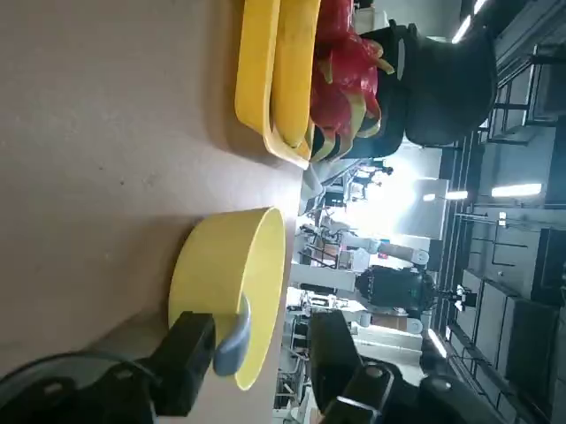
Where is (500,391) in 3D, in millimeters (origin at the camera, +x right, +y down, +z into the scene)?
(3086, 2531, 4860)

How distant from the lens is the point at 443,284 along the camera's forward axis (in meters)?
6.49

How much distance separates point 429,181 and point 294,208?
635.4 centimetres

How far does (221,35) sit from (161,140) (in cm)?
10.0

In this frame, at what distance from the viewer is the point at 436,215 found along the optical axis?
6.38 metres

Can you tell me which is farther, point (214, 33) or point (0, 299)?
point (214, 33)

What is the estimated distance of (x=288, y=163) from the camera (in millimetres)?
494

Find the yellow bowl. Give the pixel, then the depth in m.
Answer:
(221, 279), 0.178 m

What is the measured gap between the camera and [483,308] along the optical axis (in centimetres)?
586.8

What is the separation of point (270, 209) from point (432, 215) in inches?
266.45

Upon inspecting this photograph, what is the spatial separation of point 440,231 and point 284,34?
6.75 m

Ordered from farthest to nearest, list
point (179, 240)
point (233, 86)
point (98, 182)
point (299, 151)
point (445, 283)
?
point (445, 283) > point (299, 151) > point (233, 86) > point (179, 240) > point (98, 182)

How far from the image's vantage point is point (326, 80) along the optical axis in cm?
34.9

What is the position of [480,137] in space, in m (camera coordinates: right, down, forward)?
(3.579, -1.440, 6.235)

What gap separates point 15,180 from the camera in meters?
0.10

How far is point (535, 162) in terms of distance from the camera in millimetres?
5323

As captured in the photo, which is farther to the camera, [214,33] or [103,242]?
[214,33]

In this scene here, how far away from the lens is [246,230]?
0.19 metres
